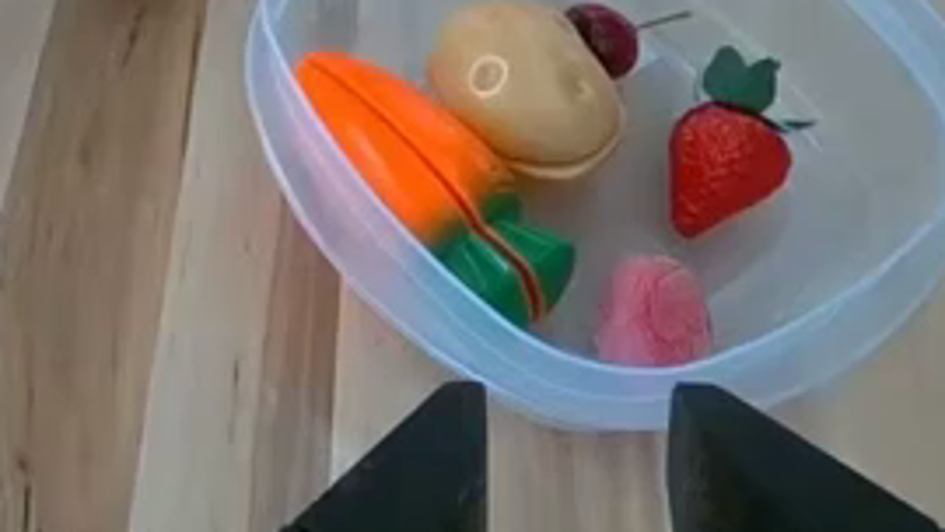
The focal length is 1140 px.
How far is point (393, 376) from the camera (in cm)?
28.5
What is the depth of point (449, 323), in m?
0.268
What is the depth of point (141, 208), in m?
0.301
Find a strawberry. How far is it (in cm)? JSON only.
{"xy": [733, 152], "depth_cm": 29.0}
